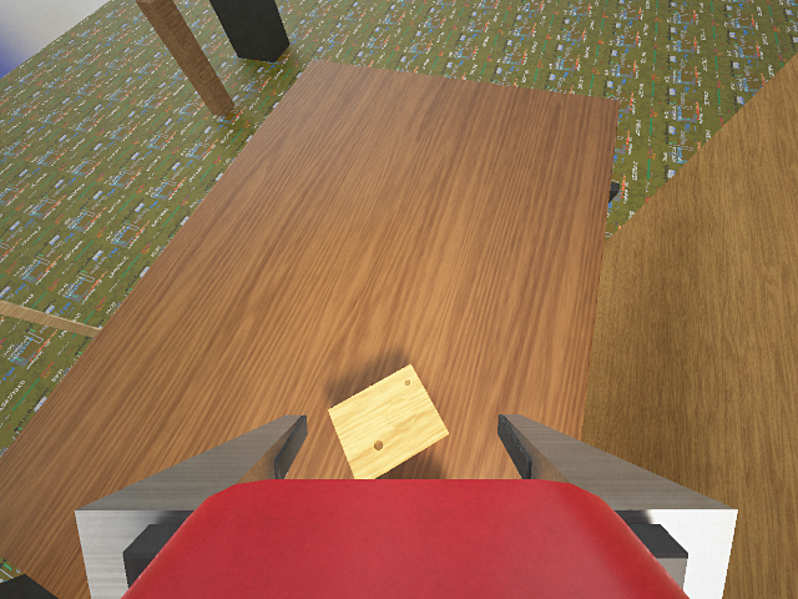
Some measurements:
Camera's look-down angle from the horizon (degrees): 66
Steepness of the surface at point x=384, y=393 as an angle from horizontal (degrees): 0
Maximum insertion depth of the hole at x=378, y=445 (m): 0.008
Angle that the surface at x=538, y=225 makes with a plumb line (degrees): 90
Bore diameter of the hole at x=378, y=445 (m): 0.013
